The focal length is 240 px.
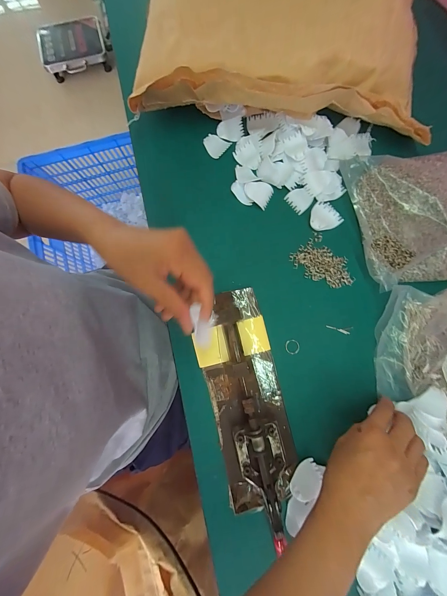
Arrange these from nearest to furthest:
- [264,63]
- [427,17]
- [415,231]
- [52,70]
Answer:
[264,63], [415,231], [427,17], [52,70]

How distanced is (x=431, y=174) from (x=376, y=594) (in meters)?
0.57

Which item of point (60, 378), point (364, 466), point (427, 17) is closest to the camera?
point (60, 378)

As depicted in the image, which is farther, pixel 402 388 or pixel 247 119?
pixel 247 119

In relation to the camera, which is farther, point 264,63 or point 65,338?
point 264,63

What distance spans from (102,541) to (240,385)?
37.2 cm

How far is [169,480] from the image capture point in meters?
0.58

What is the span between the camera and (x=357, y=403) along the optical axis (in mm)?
359

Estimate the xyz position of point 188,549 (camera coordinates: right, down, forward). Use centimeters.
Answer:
(-6.3, 46.1, 49.0)

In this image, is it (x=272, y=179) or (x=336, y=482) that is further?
(x=272, y=179)

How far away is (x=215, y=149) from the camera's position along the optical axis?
39.7cm

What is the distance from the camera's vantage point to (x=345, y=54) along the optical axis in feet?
1.00

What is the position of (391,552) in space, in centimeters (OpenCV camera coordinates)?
(20.0, 29.7, 30.9)

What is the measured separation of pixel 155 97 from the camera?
0.35m

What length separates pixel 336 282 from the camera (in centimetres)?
37.1

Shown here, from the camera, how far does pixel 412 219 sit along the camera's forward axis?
14.75 inches

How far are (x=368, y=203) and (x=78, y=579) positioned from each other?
3.287 feet

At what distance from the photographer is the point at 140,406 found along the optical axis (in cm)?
36.7

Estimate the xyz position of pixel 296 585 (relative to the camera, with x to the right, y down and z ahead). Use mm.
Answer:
(66, 253, 237)

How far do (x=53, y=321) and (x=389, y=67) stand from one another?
0.58 metres

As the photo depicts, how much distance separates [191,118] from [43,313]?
387 millimetres

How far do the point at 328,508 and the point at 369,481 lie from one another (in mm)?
50

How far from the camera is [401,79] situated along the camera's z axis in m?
0.36
